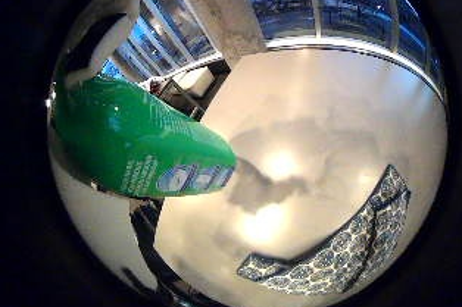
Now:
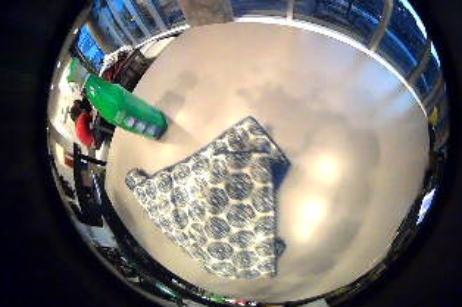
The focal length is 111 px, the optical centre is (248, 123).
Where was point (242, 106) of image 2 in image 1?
[380, 155]
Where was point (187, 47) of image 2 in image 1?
[266, 78]
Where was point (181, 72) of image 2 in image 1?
[284, 113]
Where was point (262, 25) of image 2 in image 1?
[337, 52]
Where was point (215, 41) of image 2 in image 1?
[304, 72]
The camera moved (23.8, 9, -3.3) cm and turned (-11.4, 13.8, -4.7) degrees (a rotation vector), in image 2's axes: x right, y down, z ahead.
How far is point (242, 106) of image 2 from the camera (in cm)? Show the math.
Same point in image 1: (380, 155)
Lens distortion: too large to triangulate
Depth by eye ≈ 22.6 cm
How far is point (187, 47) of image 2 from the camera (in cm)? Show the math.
Same point in image 1: (266, 78)
Lens distortion: too large to triangulate
Depth by eye ≈ 35.6 cm
